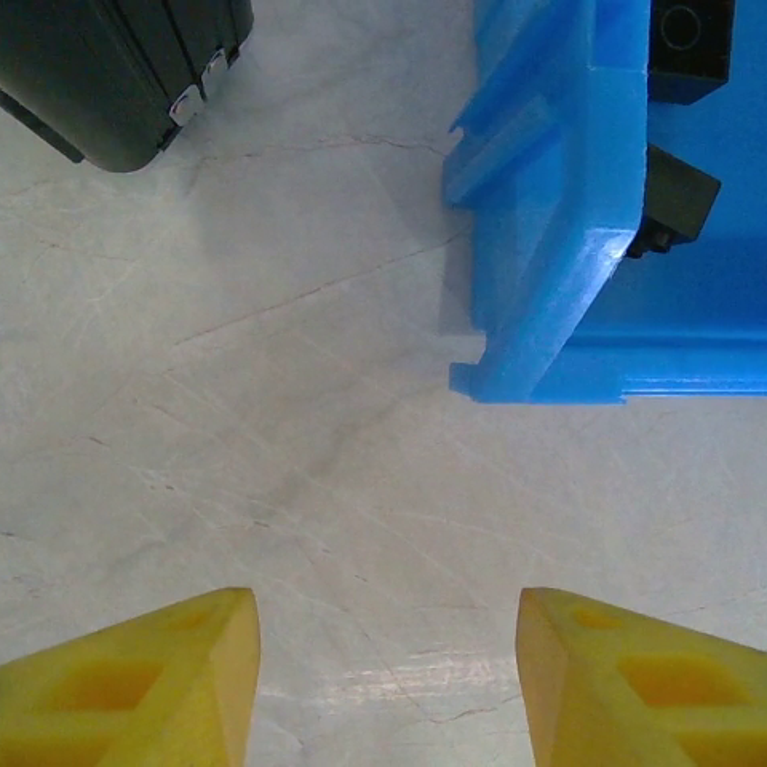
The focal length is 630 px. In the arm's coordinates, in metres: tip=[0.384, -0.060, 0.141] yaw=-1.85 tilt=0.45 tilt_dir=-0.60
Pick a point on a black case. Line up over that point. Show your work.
Black case: at (104, 64)
Going straight down, the gripper lands at: (332, 479)
Gap right in the picture ~ -0.050 m
Gap up in the picture ~ 0.099 m
Picture right, in the arm's axes = (cos(yaw), sin(yaw)) = (cos(-1.85), sin(-1.85)) = (-0.276, -0.961)
Picture up, in the arm's axes = (-sin(yaw), cos(yaw)) = (0.961, -0.276)
Move = gap right * picture right + gap up * picture up = -0.050 * (-0.276, -0.961) + 0.099 * (0.961, -0.276) = (0.109, 0.021) m
Target = tip + move = (0.384, -0.060) + (0.109, 0.021) = (0.493, -0.039) m
Length of the move = sqrt(0.109**2 + 0.021**2) = 0.111 m
Lined up to begin with (within 0.02 m)? 0.111 >= 0.02, so no
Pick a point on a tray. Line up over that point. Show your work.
Tray: at (568, 240)
Going straight down, the gripper lands at: (332, 479)
Gap right in the picture ~ 0.032 m
Gap up in the picture ~ 0.058 m
Picture right, in the arm's axes = (cos(yaw), sin(yaw)) = (cos(-1.85), sin(-1.85)) = (-0.276, -0.961)
Picture up, in the arm's axes = (-sin(yaw), cos(yaw)) = (0.961, -0.276)
Move = gap right * picture right + gap up * picture up = 0.032 * (-0.276, -0.961) + 0.058 * (0.961, -0.276) = (0.047, -0.047) m
Target = tip + move = (0.384, -0.060) + (0.047, -0.047) = (0.431, -0.107) m
Length of the move = sqrt(0.047**2 + (-0.047)**2) = 0.066 m
Lined up to begin with (within 0.02 m)? 0.066 >= 0.02, so no
